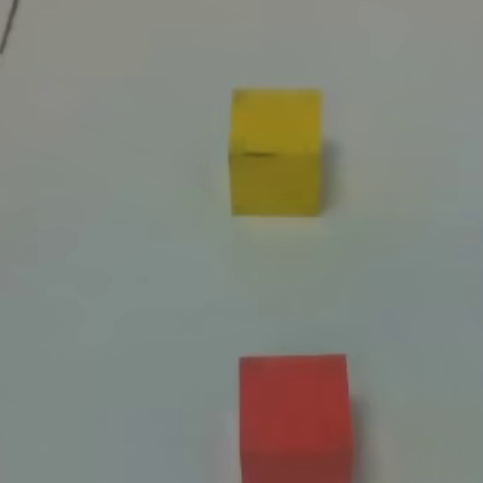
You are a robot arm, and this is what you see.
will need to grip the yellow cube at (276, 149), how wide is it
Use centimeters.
Measured across, the yellow cube at (276, 149) comes to 3.9 cm.
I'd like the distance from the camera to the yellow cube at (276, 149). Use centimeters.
The distance between the lens and the yellow cube at (276, 149) is 44.8 cm.
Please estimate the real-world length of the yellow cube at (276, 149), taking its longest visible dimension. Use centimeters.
In real life, the yellow cube at (276, 149) is about 5.5 cm long.
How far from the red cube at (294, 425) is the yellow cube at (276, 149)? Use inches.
Straight-line distance, the yellow cube at (276, 149) to the red cube at (294, 425): 5.5 in.
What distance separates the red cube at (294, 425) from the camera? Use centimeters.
Measured from the camera, the red cube at (294, 425) is 36.8 cm away.
